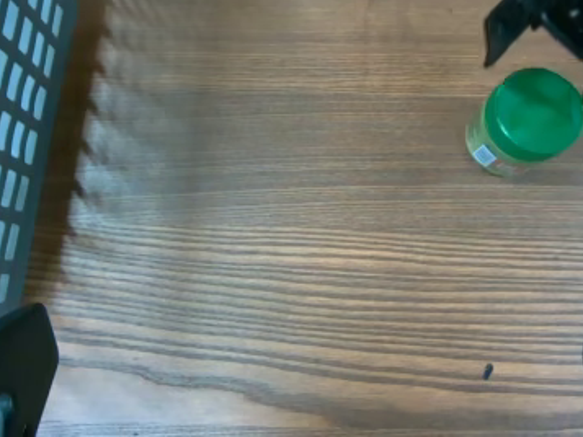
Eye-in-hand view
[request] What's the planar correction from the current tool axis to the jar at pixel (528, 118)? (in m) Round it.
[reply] right by 0.15 m; down by 0.08 m
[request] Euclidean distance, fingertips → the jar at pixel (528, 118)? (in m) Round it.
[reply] 0.32 m
